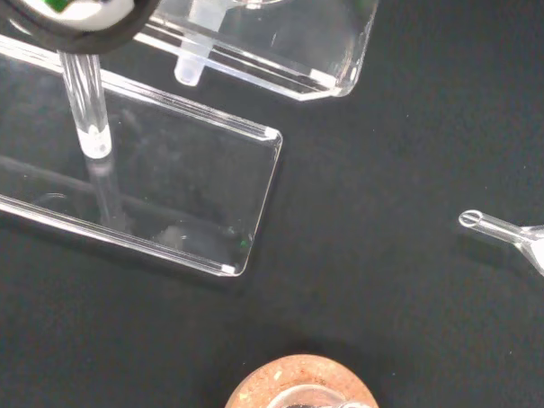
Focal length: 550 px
How far is point (x=336, y=121) from me, looking through this camera? I need it in centimetres.

35.7cm or so.

What's the depth of point (x=418, y=30) in this frame? I need it in centimetres.

39.8cm.

For this image, is point (x=43, y=157) less than 20cm away from the camera?

No.

How far from the camera would you say point (x=351, y=367) is? I need it in centimetres.

It's roughly 30.2cm from the lens.

If you stretched a string from point (x=220, y=393) straight to point (x=351, y=367), how long would it be? I need it in centimetres.

approx 7.2cm

nearer the camera? point (x=220, y=393) or point (x=343, y=190)

Point (x=220, y=393).

